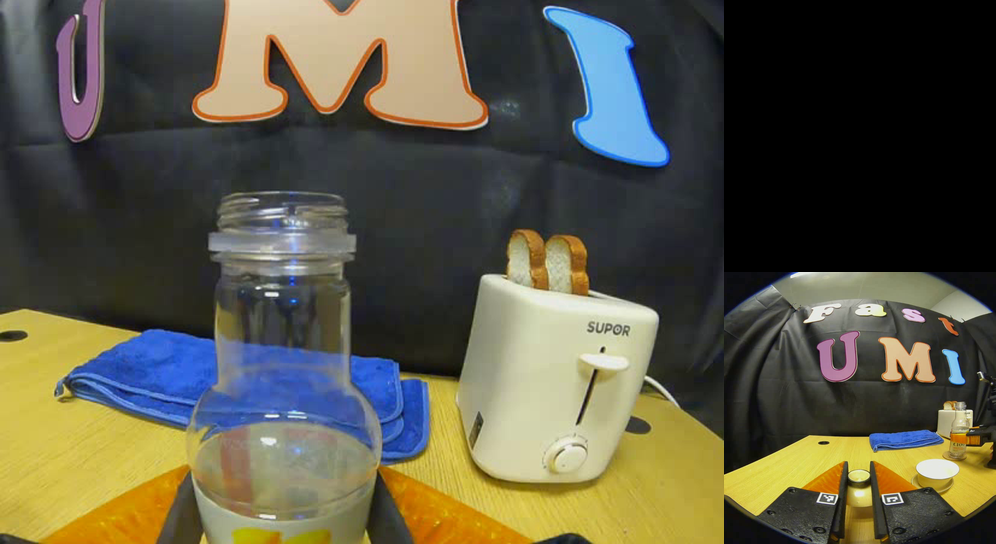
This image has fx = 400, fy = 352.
- What distance separates the cream toaster at pixel (553, 379) from the camera in centimeters?
- 22.8 cm
- how far the cream toaster at pixel (553, 379) from the folded blue towel at pixel (192, 373)
[centimeters]
- 33.2 cm
- What's the length of the vector from pixel (545, 447) to pixel (278, 413) in centimeters?
- 23.3 cm
- Does the camera see the folded blue towel at pixel (192, 373) from a shorter distance than pixel (278, 413)?
- nope
- is pixel (307, 64) more distant from the lens than pixel (602, 417)
- yep
- How much distance separates the camera from pixel (280, 29) in centimeters?
- 40.2 cm
- Check: pixel (504, 441) nearer than 60 cm to camera?
- yep
